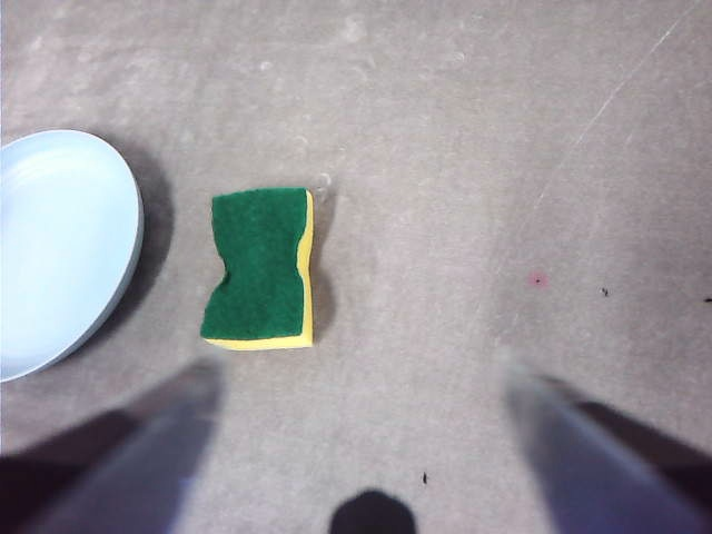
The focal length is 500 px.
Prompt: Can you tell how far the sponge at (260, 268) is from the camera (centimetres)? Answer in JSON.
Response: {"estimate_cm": 31.0}

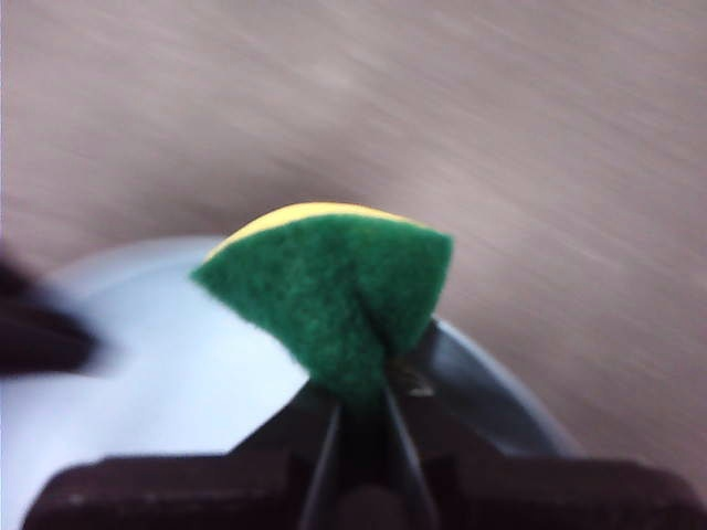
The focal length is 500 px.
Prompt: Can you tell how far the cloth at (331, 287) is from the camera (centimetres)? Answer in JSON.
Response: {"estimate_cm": 10.5}

